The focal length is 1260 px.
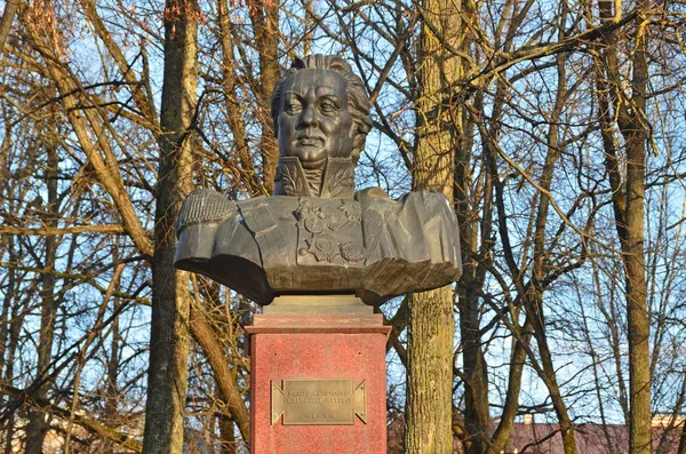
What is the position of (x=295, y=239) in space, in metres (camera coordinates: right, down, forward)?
(-0.24, 0.06, 6.27)

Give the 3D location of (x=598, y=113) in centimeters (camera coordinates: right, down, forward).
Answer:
(253, -112, 1249)

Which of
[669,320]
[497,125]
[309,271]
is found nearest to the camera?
[309,271]

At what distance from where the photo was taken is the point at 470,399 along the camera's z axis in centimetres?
1570

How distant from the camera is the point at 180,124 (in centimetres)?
1173

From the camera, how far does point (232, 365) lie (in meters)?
13.5

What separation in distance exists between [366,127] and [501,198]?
7.81 meters

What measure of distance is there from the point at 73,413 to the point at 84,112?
2.95m

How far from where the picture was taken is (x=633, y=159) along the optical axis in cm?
1293

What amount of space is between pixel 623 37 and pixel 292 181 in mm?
4907

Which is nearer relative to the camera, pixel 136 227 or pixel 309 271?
pixel 309 271

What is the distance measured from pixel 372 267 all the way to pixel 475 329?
8.52 m

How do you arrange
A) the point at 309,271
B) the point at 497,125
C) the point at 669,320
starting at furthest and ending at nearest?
the point at 669,320 > the point at 497,125 > the point at 309,271

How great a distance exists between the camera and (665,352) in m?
17.1

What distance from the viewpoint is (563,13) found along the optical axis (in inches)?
455

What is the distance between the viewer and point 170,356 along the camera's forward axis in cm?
1130

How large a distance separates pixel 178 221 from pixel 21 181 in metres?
9.66

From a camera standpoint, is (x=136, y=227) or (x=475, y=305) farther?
(x=475, y=305)

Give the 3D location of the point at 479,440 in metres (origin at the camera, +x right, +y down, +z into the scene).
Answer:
(1.63, 2.56, 15.07)

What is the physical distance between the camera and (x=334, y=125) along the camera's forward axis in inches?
261

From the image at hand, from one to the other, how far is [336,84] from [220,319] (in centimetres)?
630

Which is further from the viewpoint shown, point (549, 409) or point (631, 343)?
point (549, 409)

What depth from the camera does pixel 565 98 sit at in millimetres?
12117
